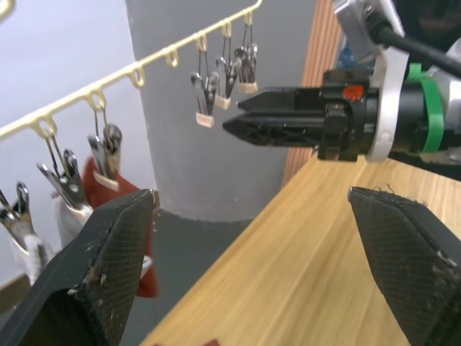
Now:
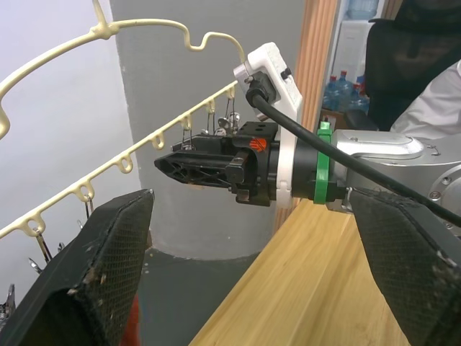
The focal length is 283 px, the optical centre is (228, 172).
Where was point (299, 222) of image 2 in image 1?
[309, 176]
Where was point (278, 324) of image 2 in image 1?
[286, 267]
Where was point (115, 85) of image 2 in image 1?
[123, 38]
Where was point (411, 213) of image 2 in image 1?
on the gripper
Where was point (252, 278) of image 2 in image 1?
[261, 225]
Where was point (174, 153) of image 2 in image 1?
moved
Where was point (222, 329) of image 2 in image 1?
[230, 269]
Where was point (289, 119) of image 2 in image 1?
moved
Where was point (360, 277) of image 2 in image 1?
hidden
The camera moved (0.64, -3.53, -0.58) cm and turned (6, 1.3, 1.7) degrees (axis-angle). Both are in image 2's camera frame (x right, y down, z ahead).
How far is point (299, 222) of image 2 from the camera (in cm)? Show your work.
In image 1: (309, 176)
Lens distortion: small
With the camera's turn undone = (309, 176) rotated by (-6, -1.3, -1.7) degrees = (303, 203)
Shift in y = 203 − 222 = -19 px
Pixels from centre = 203 − 172 = 31 px
Depth = (focal length × move down − pixels from centre × move ahead) / shift = (283 × (-3.53) − 31 × (-0.58)) / (-19) = (-998.99 − (-17.98)) / (-19) = -981.01 / (-19) = 51.6 cm
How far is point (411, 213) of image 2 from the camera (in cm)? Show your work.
In image 1: it moves with the camera, so can't triangulate
Estimated depth ≈ 7.2 cm
